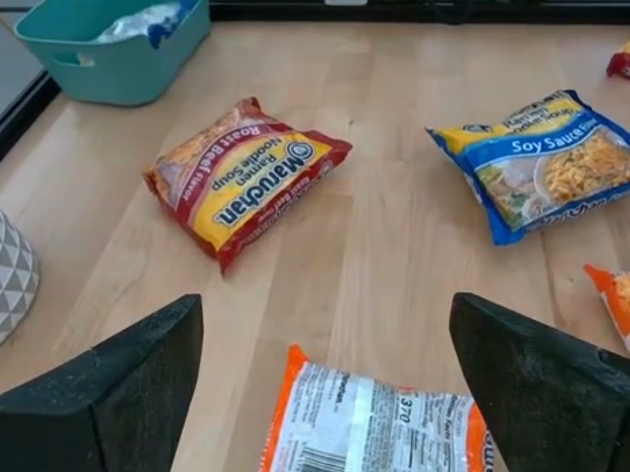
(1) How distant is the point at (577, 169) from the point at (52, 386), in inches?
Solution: 13.3 inches.
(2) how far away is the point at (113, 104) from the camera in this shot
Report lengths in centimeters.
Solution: 45.6 centimeters.
